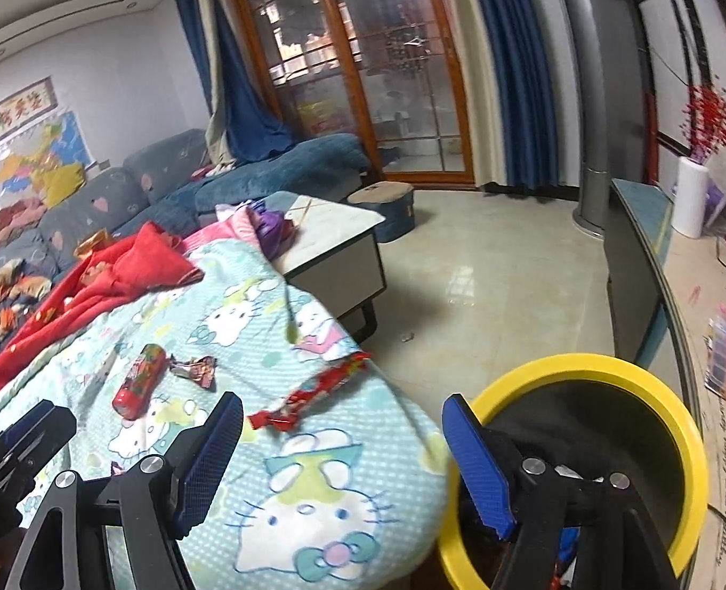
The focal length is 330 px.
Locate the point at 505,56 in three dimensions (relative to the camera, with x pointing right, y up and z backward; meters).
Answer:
(0.771, 1.274, -1.273)

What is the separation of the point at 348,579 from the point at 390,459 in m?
0.085

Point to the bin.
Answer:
(666, 393)

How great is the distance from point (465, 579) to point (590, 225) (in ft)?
5.714

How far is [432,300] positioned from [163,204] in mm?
2069

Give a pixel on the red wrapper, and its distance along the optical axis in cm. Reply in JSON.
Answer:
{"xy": [314, 395], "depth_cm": 23.2}

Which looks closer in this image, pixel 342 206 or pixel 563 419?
pixel 563 419

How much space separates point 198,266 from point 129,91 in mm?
3221

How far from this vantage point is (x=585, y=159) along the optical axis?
1257 millimetres

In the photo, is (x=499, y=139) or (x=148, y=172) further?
(x=148, y=172)

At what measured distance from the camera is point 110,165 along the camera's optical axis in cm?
216.9

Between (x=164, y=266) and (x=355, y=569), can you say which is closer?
(x=355, y=569)

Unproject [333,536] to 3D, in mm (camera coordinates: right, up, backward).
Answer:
(-15, -143, -155)

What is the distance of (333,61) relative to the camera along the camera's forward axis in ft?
6.689

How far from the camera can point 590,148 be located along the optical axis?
1.190 meters

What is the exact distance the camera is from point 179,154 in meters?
2.474

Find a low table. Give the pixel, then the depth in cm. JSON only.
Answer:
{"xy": [340, 243], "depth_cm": 83.6}

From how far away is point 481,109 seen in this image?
1583 mm

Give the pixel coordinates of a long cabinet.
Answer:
(655, 265)

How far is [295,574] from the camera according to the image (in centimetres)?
13.8

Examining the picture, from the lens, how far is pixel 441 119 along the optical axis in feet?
6.646
